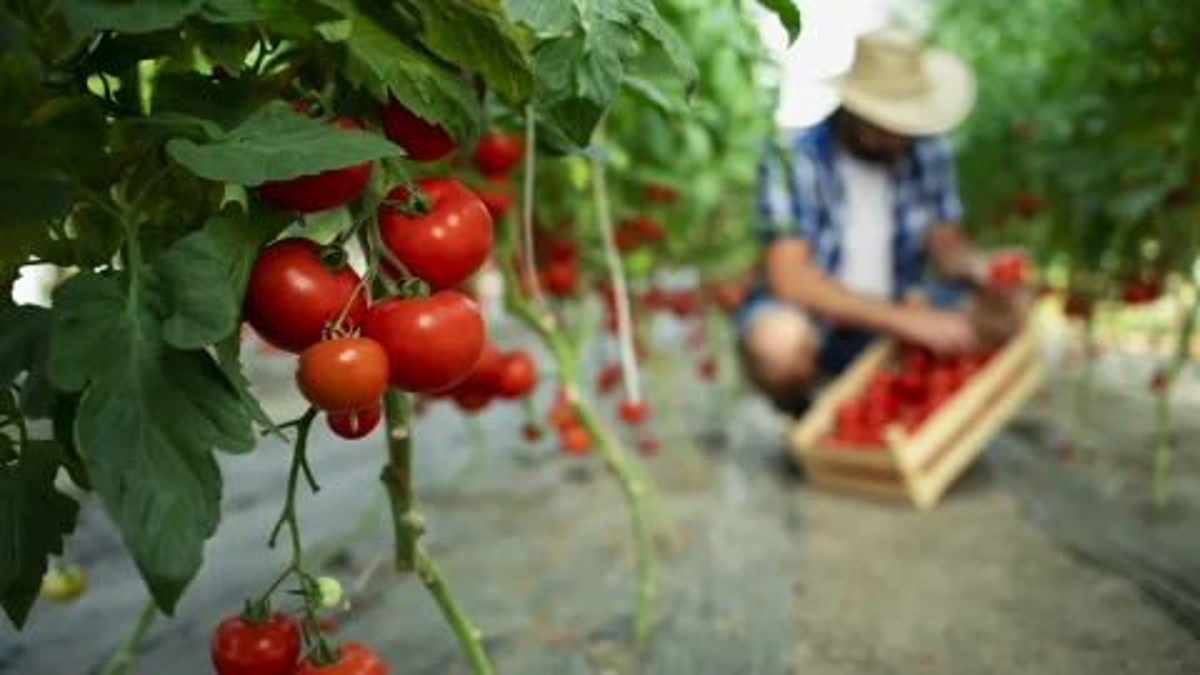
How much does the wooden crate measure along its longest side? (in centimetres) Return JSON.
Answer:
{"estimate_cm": 53}
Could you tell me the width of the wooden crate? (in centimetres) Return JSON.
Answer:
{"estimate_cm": 34}
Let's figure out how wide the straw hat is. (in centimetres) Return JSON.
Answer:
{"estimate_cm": 30}
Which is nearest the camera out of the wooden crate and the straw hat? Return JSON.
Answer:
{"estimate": "wooden crate"}
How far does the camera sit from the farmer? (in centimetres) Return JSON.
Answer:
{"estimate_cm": 317}
